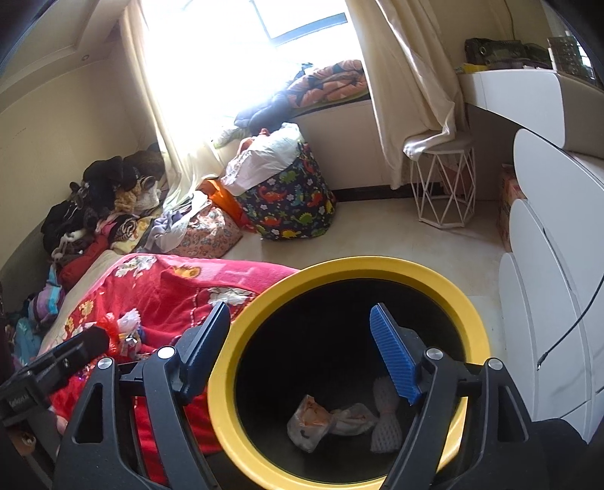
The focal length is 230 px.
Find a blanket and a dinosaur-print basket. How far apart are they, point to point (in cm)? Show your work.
Blanket: pixel (174, 291), depth ≈ 36.9 cm
Dinosaur-print basket: pixel (292, 204), depth ≈ 118.0 cm
Difference in the image plane ≈ 35.3 cm
Depth difference = 118.0 - 36.9 = 81.1 cm
Total distance = √(difference in the image plane² + depth difference²) = √(35.3² + 81.1²) = 88.4 cm
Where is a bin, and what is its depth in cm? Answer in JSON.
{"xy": [302, 339], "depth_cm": 29.2}
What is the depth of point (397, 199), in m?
1.344
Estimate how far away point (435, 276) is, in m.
0.213
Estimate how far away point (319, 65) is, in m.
1.097
